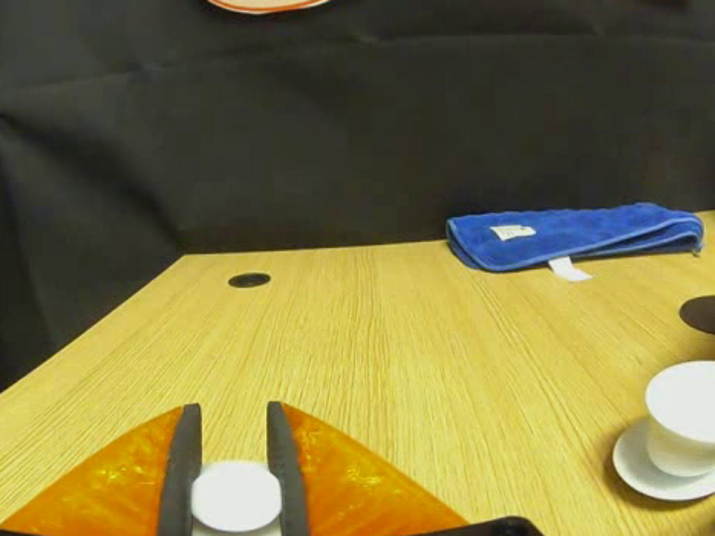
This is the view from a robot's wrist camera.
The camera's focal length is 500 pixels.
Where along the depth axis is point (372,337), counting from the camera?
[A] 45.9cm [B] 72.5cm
[A] 45.9cm
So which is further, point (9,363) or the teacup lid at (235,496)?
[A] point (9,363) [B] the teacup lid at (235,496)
[A] point (9,363)
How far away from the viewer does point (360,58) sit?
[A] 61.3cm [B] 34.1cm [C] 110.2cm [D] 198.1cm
[A] 61.3cm
